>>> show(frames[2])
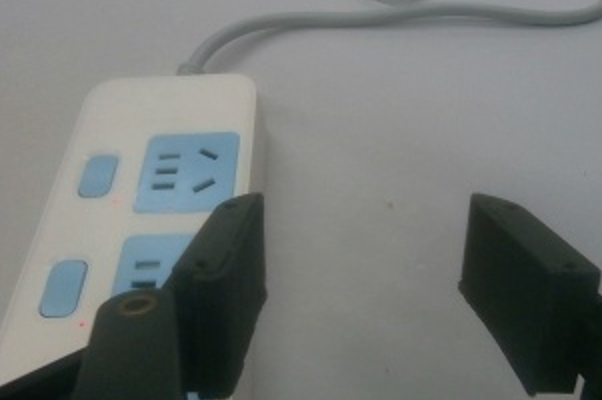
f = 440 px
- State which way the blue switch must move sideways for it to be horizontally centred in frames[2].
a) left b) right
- b
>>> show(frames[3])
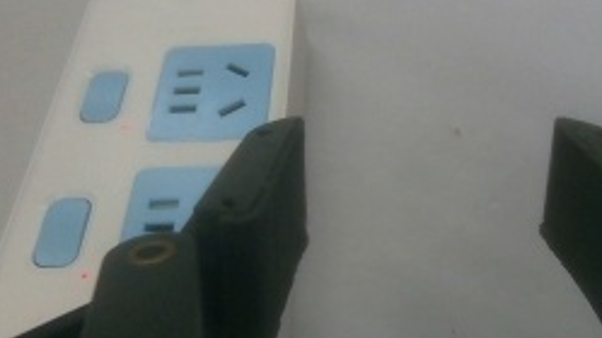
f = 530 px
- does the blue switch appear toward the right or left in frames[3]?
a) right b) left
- b
